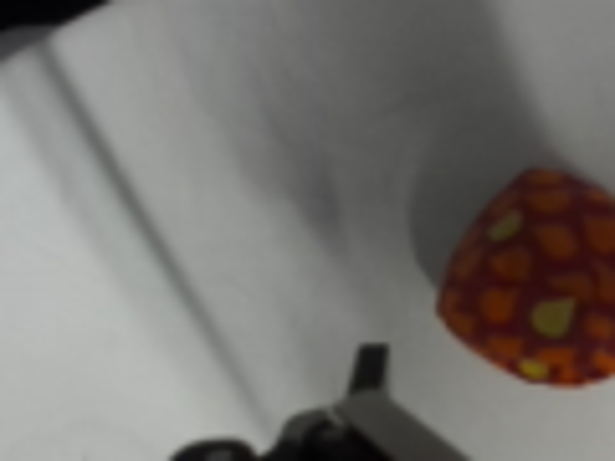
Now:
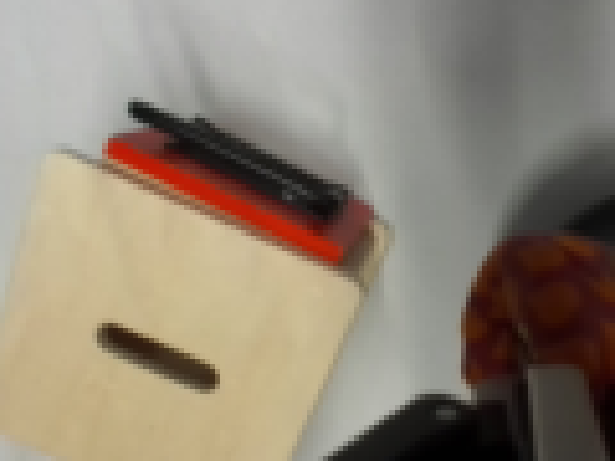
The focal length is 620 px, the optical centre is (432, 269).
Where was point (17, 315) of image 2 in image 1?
out of view
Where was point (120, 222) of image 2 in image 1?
out of view
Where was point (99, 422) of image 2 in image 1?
out of view
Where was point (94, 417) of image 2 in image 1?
out of view
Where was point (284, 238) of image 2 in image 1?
out of view
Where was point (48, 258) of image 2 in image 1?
out of view
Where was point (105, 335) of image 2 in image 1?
out of view
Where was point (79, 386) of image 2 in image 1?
out of view
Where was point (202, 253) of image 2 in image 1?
out of view
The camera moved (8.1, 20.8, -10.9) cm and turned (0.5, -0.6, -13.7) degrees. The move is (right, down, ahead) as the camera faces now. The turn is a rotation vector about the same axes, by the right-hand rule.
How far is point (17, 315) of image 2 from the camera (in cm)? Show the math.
In image 1: out of view, so can't triangulate
Estimated depth ~ 28.8 cm
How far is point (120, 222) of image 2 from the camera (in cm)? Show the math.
In image 1: out of view, so can't triangulate
Estimated depth ~ 27.4 cm
